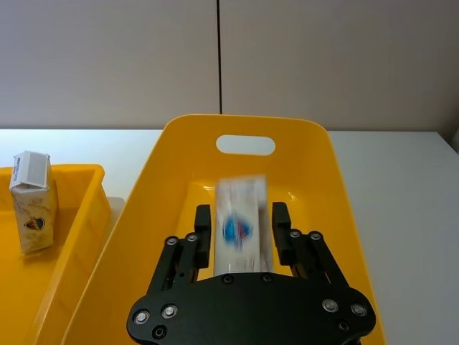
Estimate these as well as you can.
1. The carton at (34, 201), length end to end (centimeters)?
11.9 cm.
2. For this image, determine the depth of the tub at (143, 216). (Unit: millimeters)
285 mm.
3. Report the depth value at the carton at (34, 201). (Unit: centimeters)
29.5 cm.
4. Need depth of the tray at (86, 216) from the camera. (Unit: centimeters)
30.6 cm.
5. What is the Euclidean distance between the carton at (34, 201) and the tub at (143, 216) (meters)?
0.121 m.
